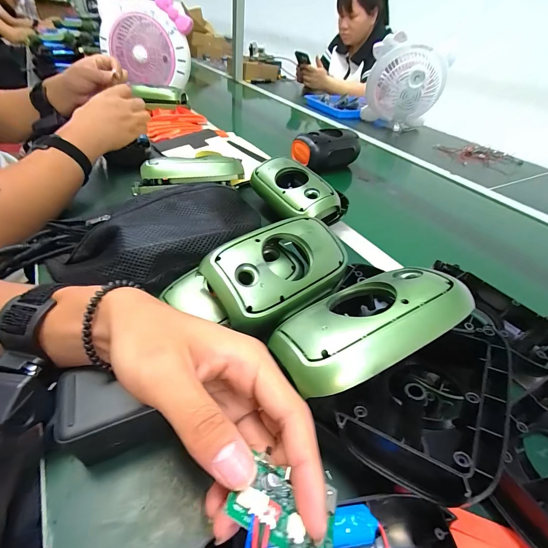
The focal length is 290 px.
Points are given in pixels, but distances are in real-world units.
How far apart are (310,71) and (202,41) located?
1.27m

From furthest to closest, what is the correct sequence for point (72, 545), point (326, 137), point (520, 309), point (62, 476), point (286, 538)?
point (326, 137)
point (520, 309)
point (62, 476)
point (72, 545)
point (286, 538)

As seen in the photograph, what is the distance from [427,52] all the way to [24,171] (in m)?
1.08

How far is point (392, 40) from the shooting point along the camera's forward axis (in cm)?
88.5

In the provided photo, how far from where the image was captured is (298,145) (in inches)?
25.45

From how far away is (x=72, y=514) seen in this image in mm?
189

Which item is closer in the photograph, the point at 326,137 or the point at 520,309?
the point at 520,309

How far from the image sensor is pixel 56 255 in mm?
363

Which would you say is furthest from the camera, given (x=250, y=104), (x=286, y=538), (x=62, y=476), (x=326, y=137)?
(x=250, y=104)

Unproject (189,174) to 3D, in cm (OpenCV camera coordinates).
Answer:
(-12.9, -15.1, 43.9)

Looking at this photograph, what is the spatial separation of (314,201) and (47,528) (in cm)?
41.1

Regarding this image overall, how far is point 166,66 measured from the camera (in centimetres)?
88.0

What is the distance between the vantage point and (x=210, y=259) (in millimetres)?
261

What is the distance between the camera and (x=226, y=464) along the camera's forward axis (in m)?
0.13

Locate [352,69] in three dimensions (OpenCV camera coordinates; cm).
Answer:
(40.3, -105.1, 148.7)

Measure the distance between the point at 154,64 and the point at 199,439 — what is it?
108.6cm

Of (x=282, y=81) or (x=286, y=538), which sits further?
(x=282, y=81)

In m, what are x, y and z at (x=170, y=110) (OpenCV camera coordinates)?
(-0.293, -0.462, 0.817)

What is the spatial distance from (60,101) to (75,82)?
0.06 meters

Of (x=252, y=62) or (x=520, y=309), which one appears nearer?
(x=520, y=309)

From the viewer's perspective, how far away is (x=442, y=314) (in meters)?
0.20

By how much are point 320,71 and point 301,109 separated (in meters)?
0.26

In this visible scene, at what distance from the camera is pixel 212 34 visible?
196.7 centimetres
